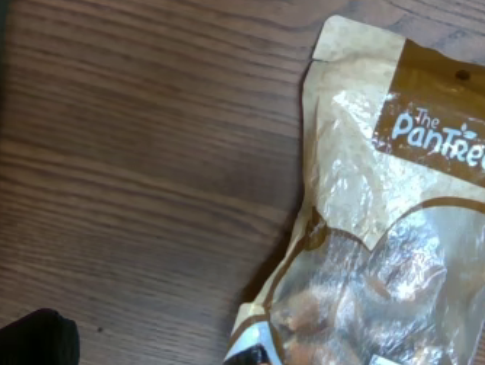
If the gripper closed right now aiming at the tan-and-brown snack pouch at x=446, y=147, on which side of the gripper, from the camera's view, would the tan-and-brown snack pouch at x=446, y=147 be left behind, left or right?
Right

If a crop mistakenly cut the tan-and-brown snack pouch at x=446, y=147 out of the photo, which half was kept, right or left?
Left

